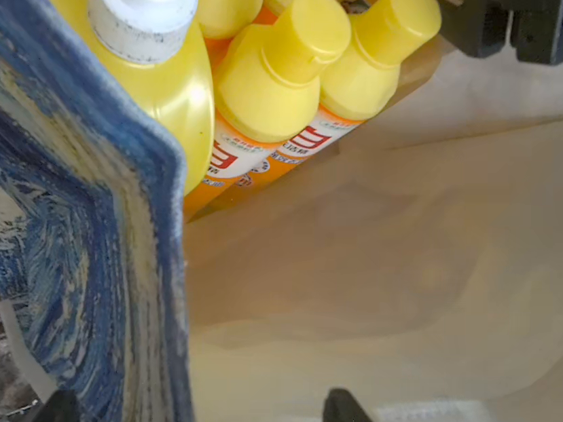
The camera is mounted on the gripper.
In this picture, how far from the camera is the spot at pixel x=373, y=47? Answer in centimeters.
The camera is 21.3 cm from the spot at pixel x=373, y=47.

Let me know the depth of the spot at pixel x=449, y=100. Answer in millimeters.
I'd estimate 321 mm.

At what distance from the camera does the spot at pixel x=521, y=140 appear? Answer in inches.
Close to 12.2 in.

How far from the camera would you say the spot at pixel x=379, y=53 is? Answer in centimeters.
It's about 21.6 cm away.

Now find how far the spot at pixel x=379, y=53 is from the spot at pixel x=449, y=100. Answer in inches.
Roughly 4.9 in.

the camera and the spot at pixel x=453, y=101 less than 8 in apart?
No.

